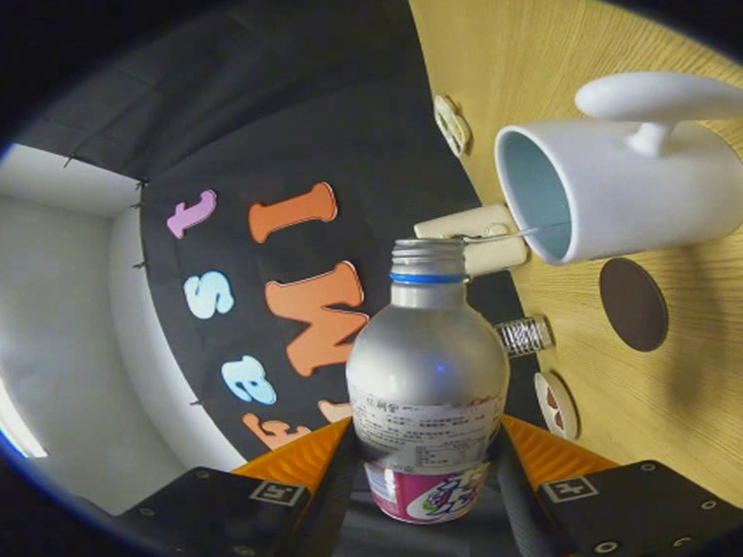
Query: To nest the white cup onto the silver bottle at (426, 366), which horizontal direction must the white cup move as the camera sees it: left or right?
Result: left
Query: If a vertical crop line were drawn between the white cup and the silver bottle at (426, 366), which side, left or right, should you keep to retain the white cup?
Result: right
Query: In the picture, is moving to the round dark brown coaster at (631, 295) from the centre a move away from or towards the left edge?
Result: away from
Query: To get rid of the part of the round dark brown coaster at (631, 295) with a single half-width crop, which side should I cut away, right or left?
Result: right
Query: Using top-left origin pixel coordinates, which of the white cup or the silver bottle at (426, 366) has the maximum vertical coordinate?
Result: the silver bottle
